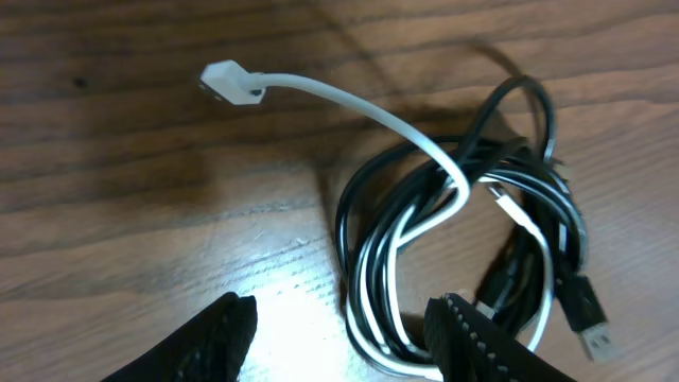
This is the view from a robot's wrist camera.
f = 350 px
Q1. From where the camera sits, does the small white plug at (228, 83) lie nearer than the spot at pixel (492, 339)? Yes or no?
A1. No.

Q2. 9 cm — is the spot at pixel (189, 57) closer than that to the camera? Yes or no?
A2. No.

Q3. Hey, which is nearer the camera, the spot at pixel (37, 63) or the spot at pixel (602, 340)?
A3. spot at pixel (37, 63)

